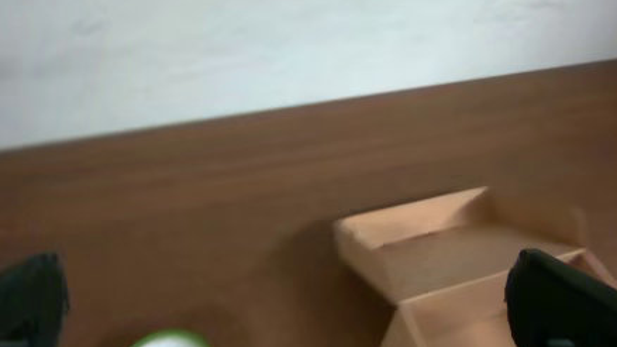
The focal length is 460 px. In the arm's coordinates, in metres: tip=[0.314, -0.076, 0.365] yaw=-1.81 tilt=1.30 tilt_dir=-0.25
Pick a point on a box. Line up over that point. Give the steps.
Box: at (431, 248)
Going straight down, the gripper lands: below the picture
Error right in the picture ≈ 0.155 m
Error up in the picture ≈ 0.215 m
Picture right, in the arm's axes = (cos(yaw), sin(yaw)) = (cos(-1.81), sin(-1.81)) = (-0.237, -0.972)
Picture up, in the arm's axes = (-sin(yaw), cos(yaw)) = (0.972, -0.237)
Move = error right × picture right + error up × picture up = 0.155 × (-0.237, -0.972) + 0.215 × (0.972, -0.237) = (0.172, -0.202) m
Target = tip + move = (0.314, -0.076) + (0.172, -0.202) = (0.486, -0.278) m
Length of the move = √(0.172² + (-0.202)²) = 0.265 m
Lined up already (within 0.02 m)? 0.265 ≥ 0.02, so no
